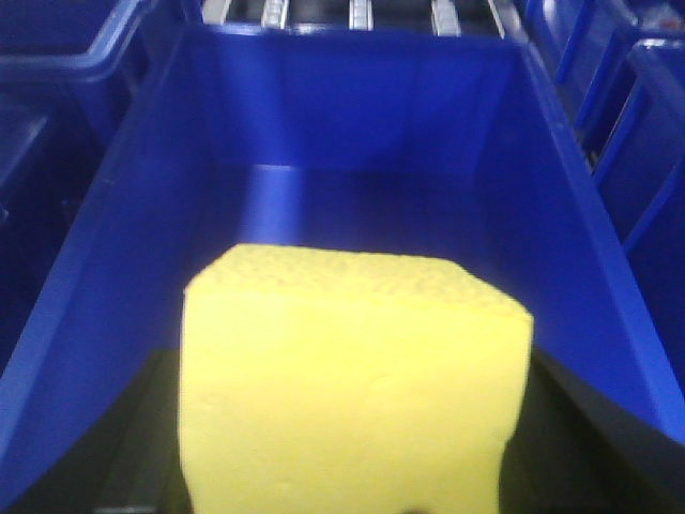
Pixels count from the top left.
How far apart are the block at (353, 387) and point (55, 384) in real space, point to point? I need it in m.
Roughly 0.271 m

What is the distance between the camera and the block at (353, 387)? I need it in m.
Roughly 0.082 m

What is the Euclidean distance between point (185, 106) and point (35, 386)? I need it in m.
Roughly 0.309 m

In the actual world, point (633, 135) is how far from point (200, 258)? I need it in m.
Roughly 0.455 m

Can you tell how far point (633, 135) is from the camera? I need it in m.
Roughly 0.543 m

